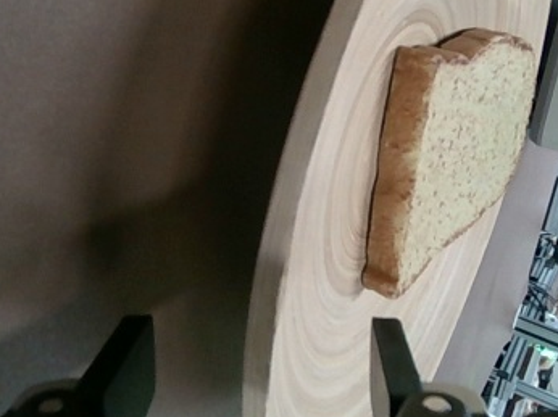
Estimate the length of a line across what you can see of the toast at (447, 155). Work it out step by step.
Real span ≈ 11.8 cm
Edge pixels: (428, 262), (472, 28)
Span in pixels = √((472 - 428)² + (262 - 28)²) = 238 px
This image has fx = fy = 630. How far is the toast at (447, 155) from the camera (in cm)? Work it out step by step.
Depth = focal length × real span / span in pixels = 630 × 11.8 / 238 = 31.2 cm
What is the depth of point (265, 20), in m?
0.19
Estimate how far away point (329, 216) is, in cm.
23.5
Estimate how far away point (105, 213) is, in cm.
15.6
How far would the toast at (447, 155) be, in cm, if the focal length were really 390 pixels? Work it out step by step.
Depth = focal length × real span / span in pixels = 390 × 11.8 / 238 = 19.3 cm
